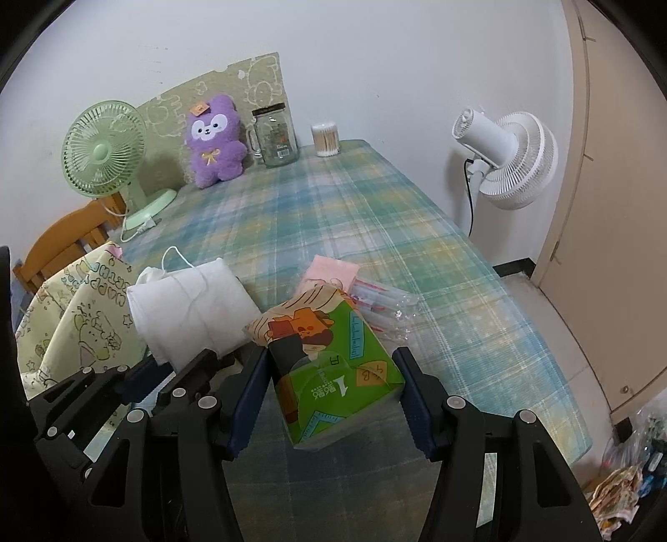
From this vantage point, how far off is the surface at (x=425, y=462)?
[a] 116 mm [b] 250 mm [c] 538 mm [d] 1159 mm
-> [a] 116 mm
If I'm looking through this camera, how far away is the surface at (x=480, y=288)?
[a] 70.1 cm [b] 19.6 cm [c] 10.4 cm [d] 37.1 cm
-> [b] 19.6 cm
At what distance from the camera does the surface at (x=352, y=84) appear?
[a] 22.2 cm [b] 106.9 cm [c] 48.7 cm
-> [c] 48.7 cm
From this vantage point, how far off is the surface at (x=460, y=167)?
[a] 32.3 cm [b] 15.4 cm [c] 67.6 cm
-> [c] 67.6 cm
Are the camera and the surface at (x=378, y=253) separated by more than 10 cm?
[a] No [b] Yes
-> [b] Yes
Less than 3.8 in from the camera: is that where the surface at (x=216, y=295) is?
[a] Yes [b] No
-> [b] No
